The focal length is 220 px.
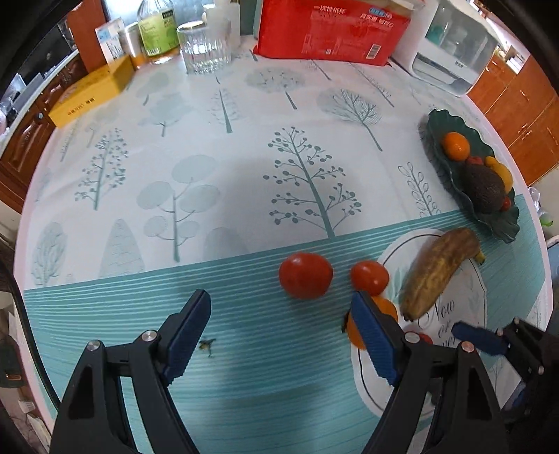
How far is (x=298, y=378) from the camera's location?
137mm

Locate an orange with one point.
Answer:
(386, 308)

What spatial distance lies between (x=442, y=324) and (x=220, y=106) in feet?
1.140

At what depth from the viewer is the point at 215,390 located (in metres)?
0.128

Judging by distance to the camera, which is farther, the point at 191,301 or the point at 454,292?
the point at 454,292

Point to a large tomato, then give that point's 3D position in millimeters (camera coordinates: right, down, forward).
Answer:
[305, 275], at (18, 25, 137)

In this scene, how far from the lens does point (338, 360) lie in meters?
0.143

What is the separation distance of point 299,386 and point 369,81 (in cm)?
43.0

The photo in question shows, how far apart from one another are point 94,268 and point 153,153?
0.135m

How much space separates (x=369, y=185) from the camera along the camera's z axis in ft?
0.644

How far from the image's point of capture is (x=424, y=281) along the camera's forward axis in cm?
14.3

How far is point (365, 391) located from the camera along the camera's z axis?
13.4 cm

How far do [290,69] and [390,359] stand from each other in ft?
1.214

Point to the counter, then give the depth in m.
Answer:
[217,167], 0.190 m

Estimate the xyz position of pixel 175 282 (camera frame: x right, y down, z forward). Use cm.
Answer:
(-8.1, 3.6, 15.3)

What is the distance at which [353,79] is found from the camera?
27.0 centimetres

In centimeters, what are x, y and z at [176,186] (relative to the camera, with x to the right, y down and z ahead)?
(-9.5, -4.6, 18.0)

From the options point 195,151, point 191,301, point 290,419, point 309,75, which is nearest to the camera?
point 191,301

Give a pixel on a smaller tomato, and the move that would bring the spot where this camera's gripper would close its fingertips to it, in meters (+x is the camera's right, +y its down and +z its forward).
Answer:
(369, 277), offset (0.066, -0.005, 0.013)

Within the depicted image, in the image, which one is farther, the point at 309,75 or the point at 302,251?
the point at 309,75

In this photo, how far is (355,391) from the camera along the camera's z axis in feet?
0.439
